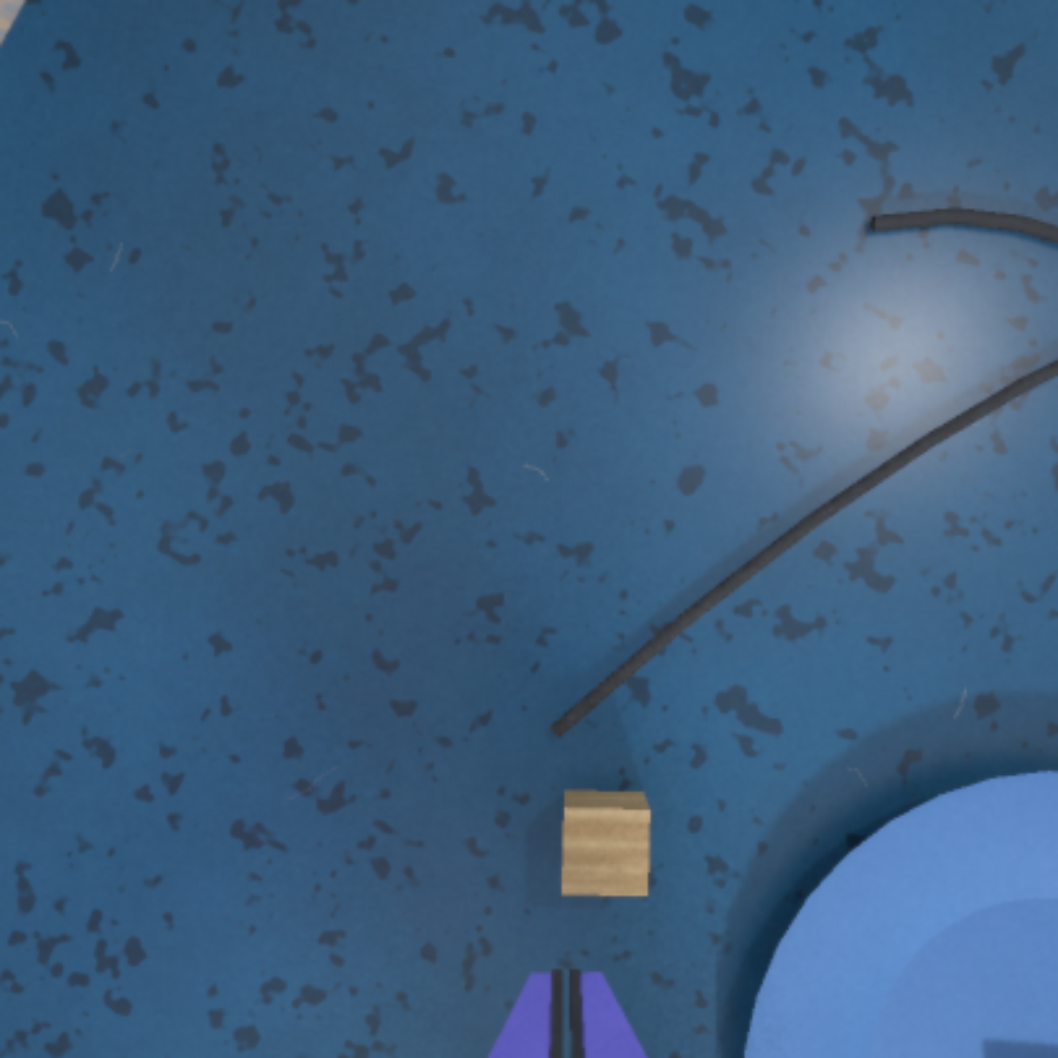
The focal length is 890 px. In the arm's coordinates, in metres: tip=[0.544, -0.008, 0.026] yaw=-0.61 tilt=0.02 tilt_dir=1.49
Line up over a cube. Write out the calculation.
Cube: at (604, 845)
Going straight down, the gripper lands at: (569, 816)
Error right in the picture ≈ 0.010 m
Error up in the picture ≈ -0.009 m
Picture right, in the arm's axes = (cos(yaw), sin(yaw)) = (cos(-0.61), sin(-0.61)) = (0.820, -0.573)
Picture up, in the arm's axes = (-sin(yaw), cos(yaw)) = (0.573, 0.820)
Move = error right × picture right + error up × picture up = 0.010 × (0.820, -0.573) + (-0.009) × (0.573, 0.820) = (0.003, -0.013) m
New position = tip + move = (0.544, -0.008) + (0.003, -0.013) = (0.547, -0.021) m
Length of the move = √(0.003² + (-0.013)²) = 0.013 m
Already lined up (within 0.02 m)? 0.013 < 0.02, so yes
